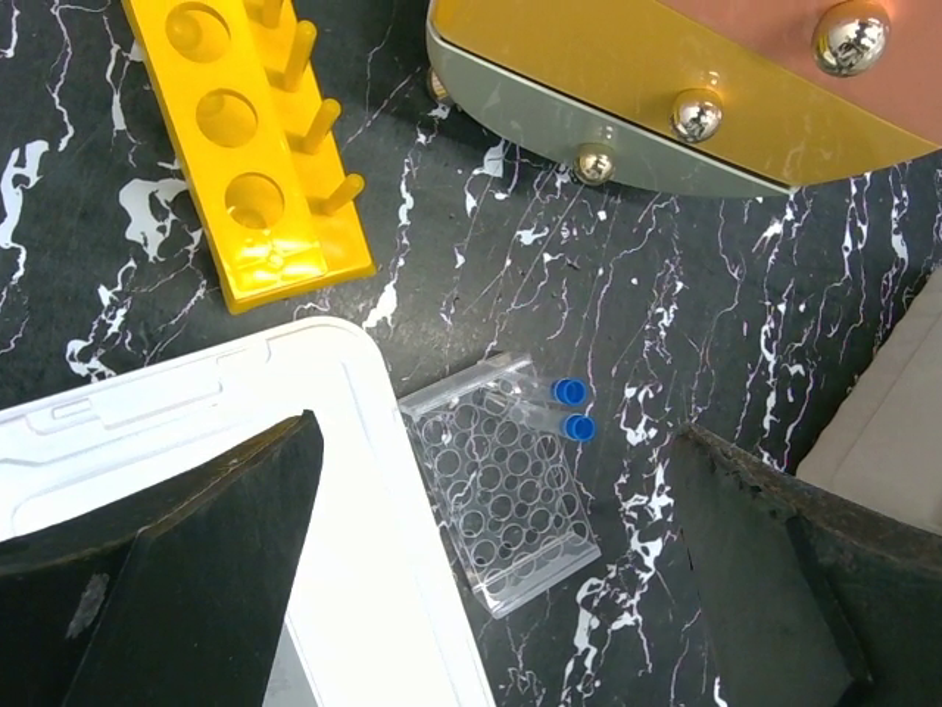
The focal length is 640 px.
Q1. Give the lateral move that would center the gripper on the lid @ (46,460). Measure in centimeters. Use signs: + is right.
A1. -20.5

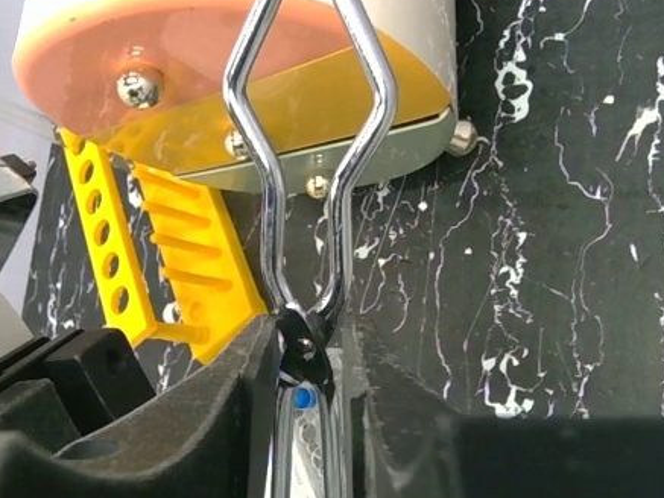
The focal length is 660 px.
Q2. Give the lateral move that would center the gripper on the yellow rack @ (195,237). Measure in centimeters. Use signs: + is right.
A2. -11.3

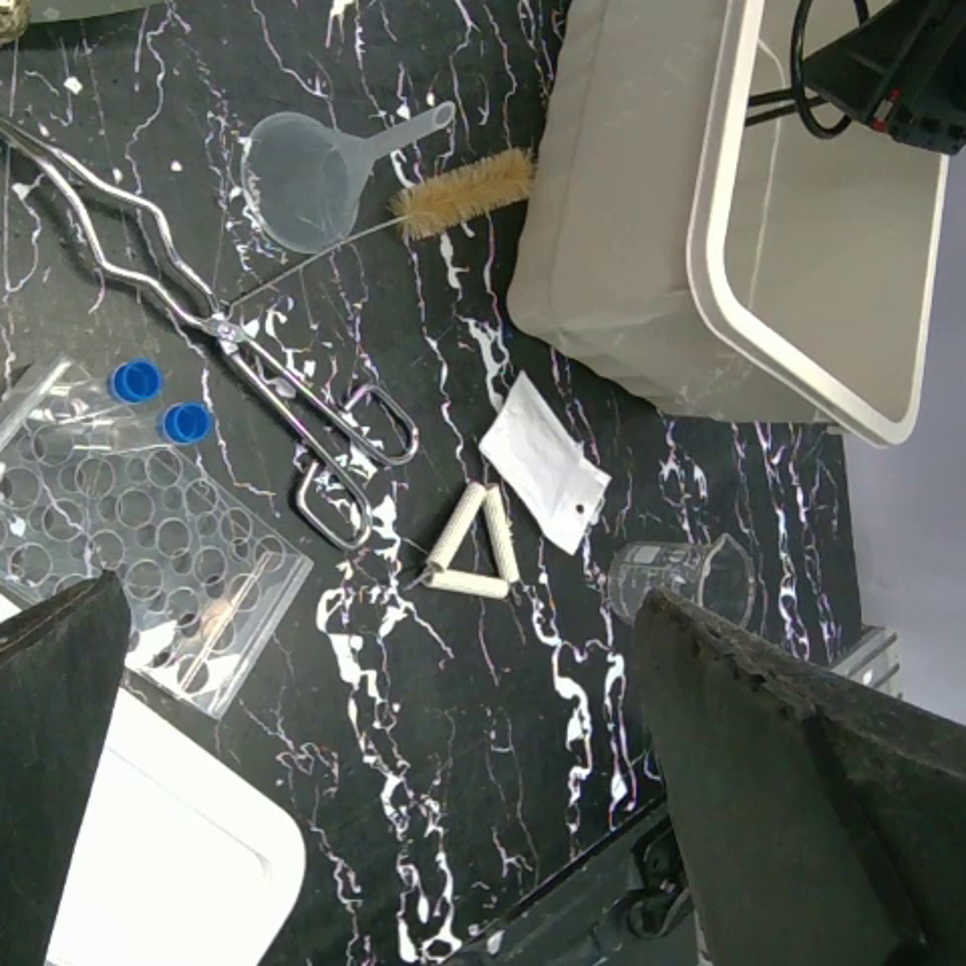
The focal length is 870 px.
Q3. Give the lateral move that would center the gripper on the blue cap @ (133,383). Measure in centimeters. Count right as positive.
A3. -7.7

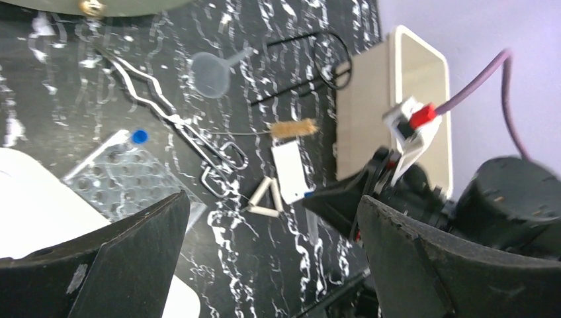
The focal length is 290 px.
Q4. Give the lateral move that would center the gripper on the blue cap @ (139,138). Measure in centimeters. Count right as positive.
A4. -15.9

